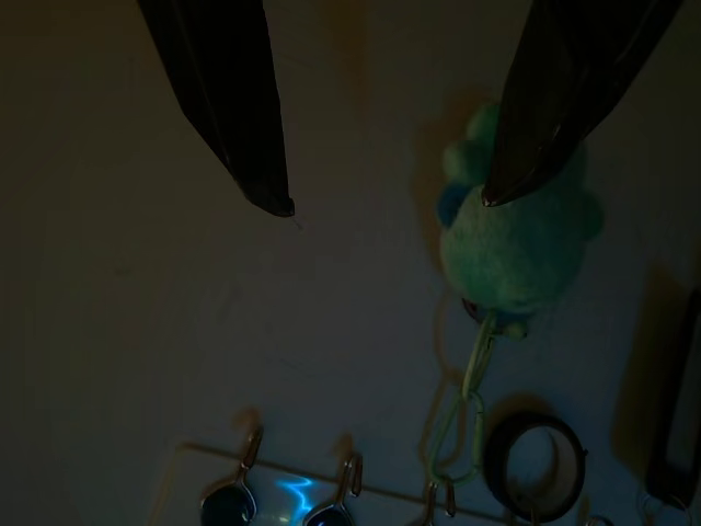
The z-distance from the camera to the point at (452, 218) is 19.0cm.
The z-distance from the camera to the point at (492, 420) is 21.7cm.
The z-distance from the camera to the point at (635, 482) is 23.0cm.
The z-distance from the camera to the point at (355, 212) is 21.3cm.
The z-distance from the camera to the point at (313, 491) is 19.5cm.
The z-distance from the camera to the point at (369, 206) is 21.5cm.
